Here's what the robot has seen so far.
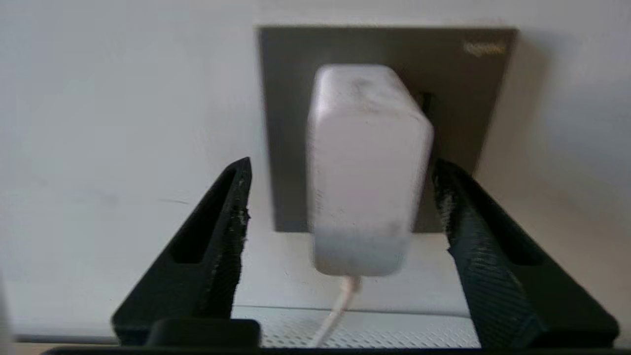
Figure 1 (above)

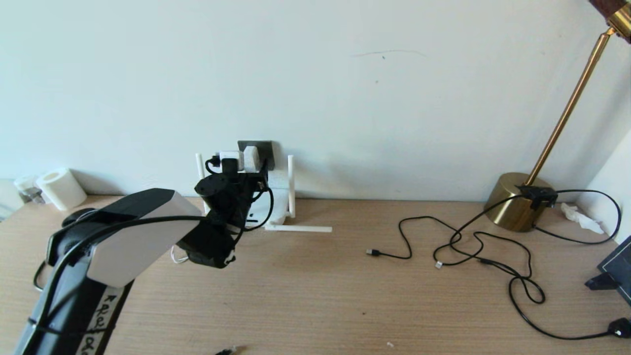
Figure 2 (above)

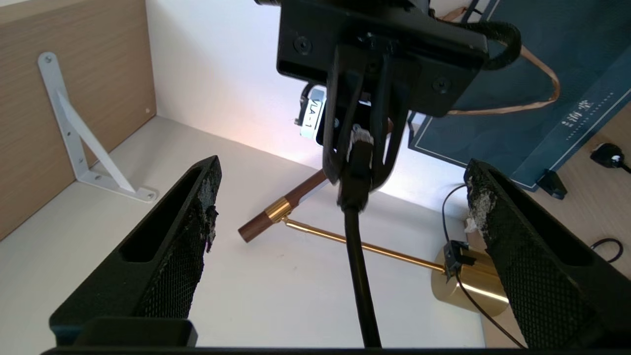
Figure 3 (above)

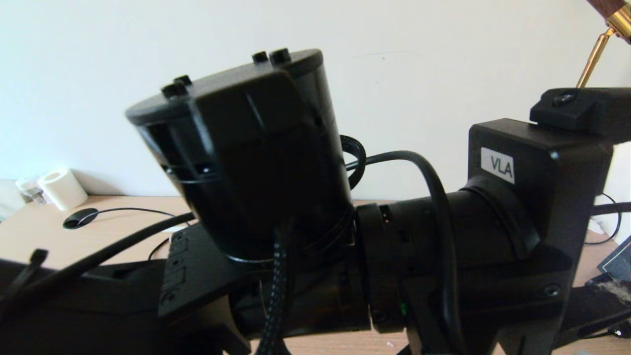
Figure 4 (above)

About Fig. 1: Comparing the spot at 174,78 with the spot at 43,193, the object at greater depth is the spot at 43,193.
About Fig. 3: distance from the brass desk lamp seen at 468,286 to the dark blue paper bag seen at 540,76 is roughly 14 in
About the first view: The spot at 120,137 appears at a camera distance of 5 in.
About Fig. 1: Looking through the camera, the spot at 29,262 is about 7 in away.
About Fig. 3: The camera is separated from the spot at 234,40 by 25 in.
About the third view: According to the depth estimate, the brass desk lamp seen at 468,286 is 22 in from the camera.
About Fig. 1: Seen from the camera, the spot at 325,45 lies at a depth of 4 in.
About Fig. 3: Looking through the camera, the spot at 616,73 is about 18 in away.
